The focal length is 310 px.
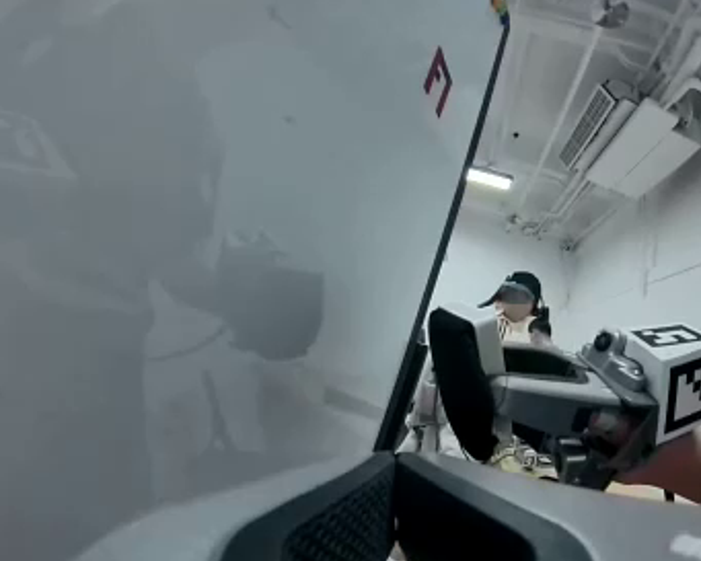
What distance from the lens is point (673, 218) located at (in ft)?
6.17

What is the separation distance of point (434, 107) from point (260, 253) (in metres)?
0.24

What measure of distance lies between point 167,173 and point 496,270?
4663 millimetres

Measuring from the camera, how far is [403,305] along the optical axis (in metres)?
0.33

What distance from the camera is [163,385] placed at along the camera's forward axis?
134 millimetres

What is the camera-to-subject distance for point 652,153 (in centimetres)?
167.7

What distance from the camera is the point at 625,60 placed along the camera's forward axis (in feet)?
4.77

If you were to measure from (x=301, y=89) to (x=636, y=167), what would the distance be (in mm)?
3120

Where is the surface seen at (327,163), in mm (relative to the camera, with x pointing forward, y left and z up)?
(191, 15, 73)

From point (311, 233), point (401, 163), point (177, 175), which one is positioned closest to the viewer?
point (177, 175)

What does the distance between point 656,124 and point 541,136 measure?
1439mm

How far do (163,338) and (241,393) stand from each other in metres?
0.06

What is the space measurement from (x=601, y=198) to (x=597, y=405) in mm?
4140

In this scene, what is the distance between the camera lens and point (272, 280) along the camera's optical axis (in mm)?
176

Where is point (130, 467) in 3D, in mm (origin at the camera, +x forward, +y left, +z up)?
(121, 109, -86)

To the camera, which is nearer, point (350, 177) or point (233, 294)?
point (233, 294)

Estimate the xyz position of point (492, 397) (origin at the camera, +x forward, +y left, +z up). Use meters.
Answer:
(0.178, -0.091, -0.076)

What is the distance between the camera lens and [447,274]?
14.305ft

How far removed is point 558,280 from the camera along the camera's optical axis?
398.3 centimetres

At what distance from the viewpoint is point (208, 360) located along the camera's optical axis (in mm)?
152

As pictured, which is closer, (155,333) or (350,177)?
(155,333)

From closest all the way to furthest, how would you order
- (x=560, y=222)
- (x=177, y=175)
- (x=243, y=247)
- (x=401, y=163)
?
(x=177, y=175) → (x=243, y=247) → (x=401, y=163) → (x=560, y=222)
